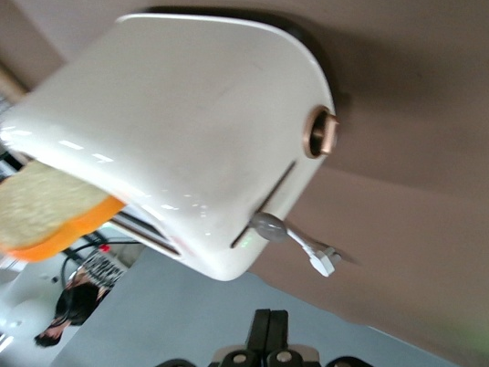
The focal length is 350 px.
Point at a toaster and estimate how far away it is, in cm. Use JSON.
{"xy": [192, 135], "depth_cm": 19.5}
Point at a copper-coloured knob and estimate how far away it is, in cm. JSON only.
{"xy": [321, 131], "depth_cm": 25.7}
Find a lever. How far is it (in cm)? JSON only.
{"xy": [275, 229], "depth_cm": 20.9}
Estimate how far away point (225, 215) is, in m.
0.204
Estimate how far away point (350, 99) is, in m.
0.277
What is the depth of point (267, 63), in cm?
22.5
